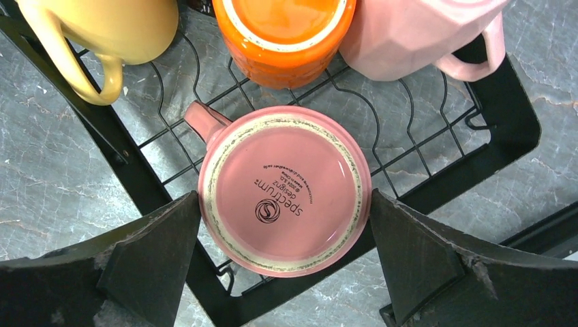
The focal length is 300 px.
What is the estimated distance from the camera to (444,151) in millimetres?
285

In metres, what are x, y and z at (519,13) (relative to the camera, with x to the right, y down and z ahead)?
(0.219, -0.143, 0.277)

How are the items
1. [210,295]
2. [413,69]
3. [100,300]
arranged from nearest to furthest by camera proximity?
[100,300]
[413,69]
[210,295]

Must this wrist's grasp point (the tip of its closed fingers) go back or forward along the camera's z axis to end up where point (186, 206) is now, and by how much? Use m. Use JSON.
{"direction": "back", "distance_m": 0.022}

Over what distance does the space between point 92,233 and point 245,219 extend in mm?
221

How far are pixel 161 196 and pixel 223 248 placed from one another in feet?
0.419

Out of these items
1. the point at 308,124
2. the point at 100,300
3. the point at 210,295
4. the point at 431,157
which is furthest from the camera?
the point at 431,157

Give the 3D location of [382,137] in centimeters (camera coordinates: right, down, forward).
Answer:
(9.0, -2.6, 28.2)

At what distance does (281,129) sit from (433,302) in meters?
0.089

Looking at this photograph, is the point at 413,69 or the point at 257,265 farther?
the point at 413,69

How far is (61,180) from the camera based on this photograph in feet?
0.901

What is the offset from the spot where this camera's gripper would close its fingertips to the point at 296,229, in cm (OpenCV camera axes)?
(0.6, 1.4, -0.7)

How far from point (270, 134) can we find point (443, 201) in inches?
6.10

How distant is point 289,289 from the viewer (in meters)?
0.228

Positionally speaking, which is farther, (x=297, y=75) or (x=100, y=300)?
(x=297, y=75)

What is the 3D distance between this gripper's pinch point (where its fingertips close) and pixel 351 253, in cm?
10.4

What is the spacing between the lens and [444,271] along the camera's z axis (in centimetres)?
7.8

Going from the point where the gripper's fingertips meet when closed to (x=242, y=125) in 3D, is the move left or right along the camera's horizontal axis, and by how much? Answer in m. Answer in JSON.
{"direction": "left", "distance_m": 0.019}

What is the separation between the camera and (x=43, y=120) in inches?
10.59

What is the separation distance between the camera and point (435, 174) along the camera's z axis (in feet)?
0.884

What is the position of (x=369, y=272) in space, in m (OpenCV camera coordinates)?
(0.083, 0.108, 0.295)

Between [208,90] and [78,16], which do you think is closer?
[78,16]

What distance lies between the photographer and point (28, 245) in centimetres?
27.9

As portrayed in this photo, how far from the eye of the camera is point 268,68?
17.7 centimetres

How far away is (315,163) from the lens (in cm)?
13.9

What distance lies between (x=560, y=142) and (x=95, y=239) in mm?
389

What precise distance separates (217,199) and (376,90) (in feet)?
0.656
